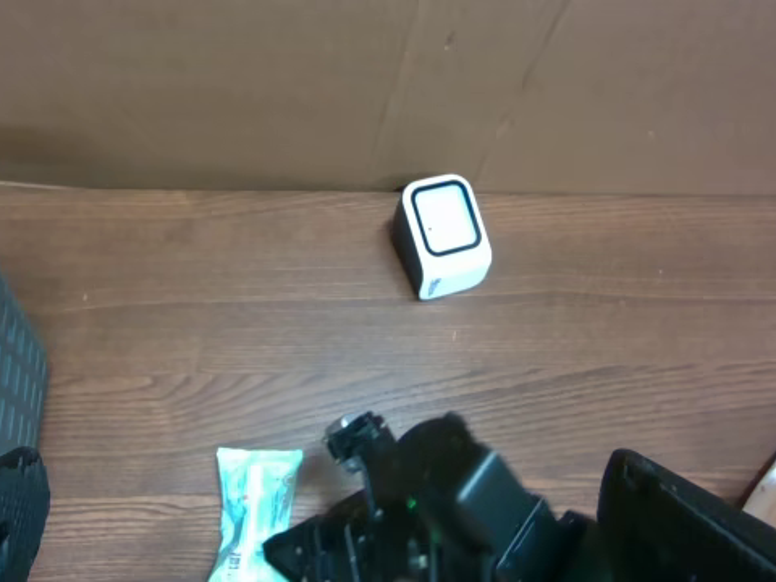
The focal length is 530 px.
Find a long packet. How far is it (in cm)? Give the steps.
Pixel: (256, 471)
Edges: (221, 513), (289, 517)
Apparent size = √((289 − 221)² + (517 − 513)²) = 68 px
True size ≈ 6.5 cm
Depth = focal length × true size ÷ apparent size = 530 × 6.5 ÷ 68 = 50.7 cm
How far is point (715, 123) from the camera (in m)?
0.636
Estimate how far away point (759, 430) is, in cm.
60.1
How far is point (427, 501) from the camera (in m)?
0.291
